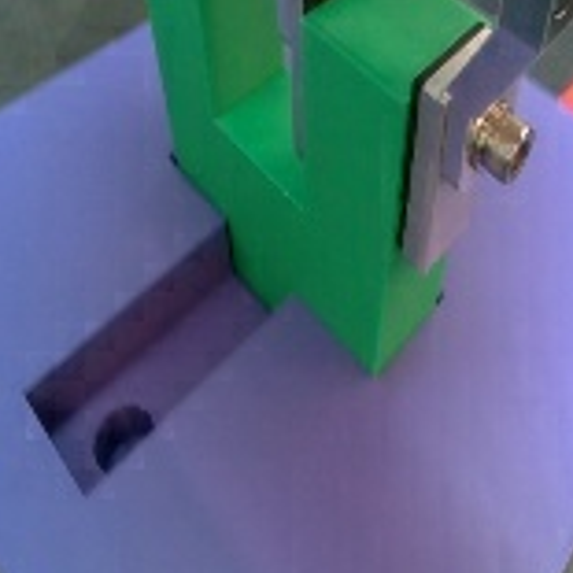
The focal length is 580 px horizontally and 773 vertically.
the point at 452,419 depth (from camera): 16.1 cm
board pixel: 526,430
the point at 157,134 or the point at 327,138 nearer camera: The point at 327,138
